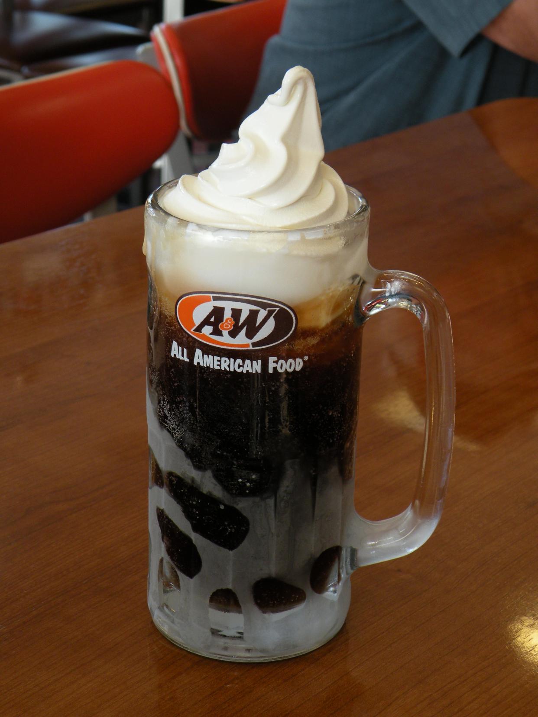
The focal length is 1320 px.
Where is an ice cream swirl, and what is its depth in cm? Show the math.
Location: (267, 170)
Opposite edges: (197, 223), (321, 125)
Apparent size = √((321 − 197)² + (223 − 125)²) = 158 px
Physical size ≈ 5.5 cm
Distance = focal length × physical size / apparent size = 1320 × 5.5 / 158 = 45.9 cm
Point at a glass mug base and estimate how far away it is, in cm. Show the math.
Location: (241, 640)
Opposite edges: (157, 629), (328, 641)
Apparent size = √((328 − 157)² + (641 − 629)²) = 171 px
Physical size ≈ 6.4 cm
Distance = focal length × physical size / apparent size = 1320 × 6.4 / 171 = 49.4 cm
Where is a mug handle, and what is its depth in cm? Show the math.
Location: (437, 420)
Opposite edges: (404, 553), (422, 278)
Apparent size = √((422 − 404)² + (553 − 278)²) = 276 px
Physical size ≈ 10.4 cm
Distance = focal length × physical size / apparent size = 1320 × 10.4 / 276 = 49.7 cm
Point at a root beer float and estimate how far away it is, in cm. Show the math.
Location: (256, 389)
Opposite edges: (247, 660), (290, 71)
Apparent size = √((290 − 247)² + (660 − 71)²) = 591 px
Physical size ≈ 20.8 cm
Distance = focal length × physical size / apparent size = 1320 × 20.8 / 591 = 46.5 cm
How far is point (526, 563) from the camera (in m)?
0.549
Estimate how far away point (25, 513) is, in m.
0.566
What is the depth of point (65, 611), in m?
0.513
